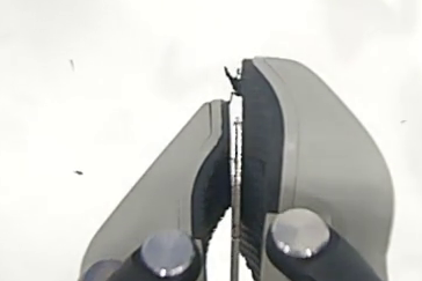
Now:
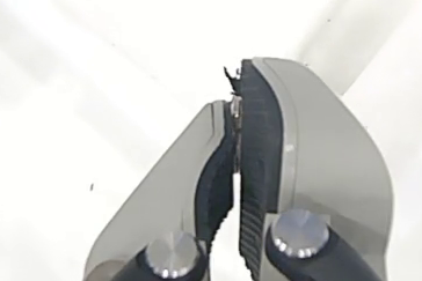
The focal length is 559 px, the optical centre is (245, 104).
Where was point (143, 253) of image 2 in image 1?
on the gripper
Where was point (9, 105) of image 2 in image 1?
out of view
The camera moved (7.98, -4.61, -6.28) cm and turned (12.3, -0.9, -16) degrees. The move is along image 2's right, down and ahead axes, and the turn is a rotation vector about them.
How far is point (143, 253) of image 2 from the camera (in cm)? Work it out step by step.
Match in image 1: it moves with the camera, so can't triangulate
Depth by eye ≈ 8.4 cm
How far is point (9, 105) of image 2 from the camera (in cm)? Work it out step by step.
Match in image 1: out of view, so can't triangulate
Depth by eye ≈ 27.3 cm
